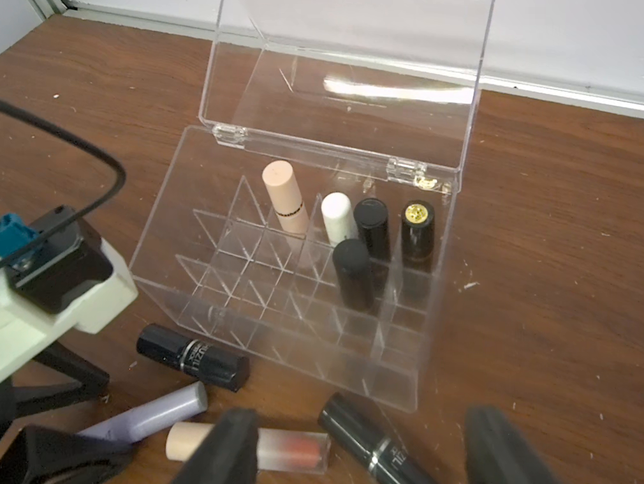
Is the x-value of the lilac lipstick @ (150, 415) larger than that of the white tube @ (337, 216) in the image? -> no
Which side of the gold-topped black tube @ (417, 232), right or left from the camera's view, can a gripper come in from sideways with no risk of bumping the banded black lipstick @ (192, 356)? -> right
If I put my fingers on the left side of the lilac lipstick @ (150, 415), from the camera's view, are they between the lilac lipstick @ (150, 415) and the gold-topped black tube @ (417, 232)? -> no
If the banded black lipstick @ (192, 356) is the target, which direction of camera turn would worsen the aim, right or left? -> right
